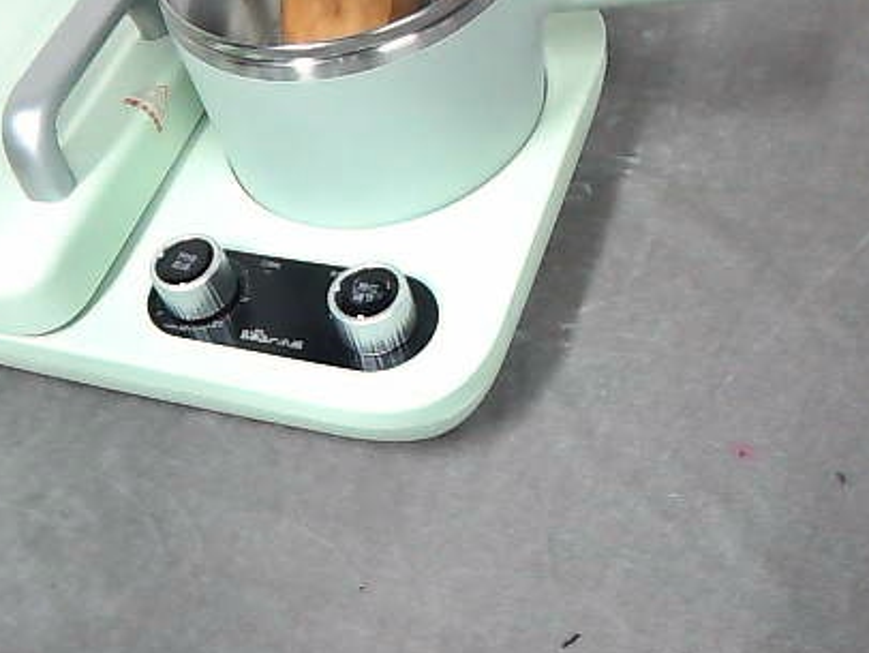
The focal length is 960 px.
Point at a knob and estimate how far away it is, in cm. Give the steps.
Position in the image: (193, 270)
Opposite edges: (153, 279), (236, 279)
Size in pixels = 236 - 153 = 83 px
Physical size ~ 3.5 cm
Distance = focal length * physical size / size in pixels = 960 * 3.5 / 83 = 40.5 cm
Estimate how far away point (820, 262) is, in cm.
43.0
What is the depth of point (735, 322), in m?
0.425
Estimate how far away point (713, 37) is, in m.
0.517
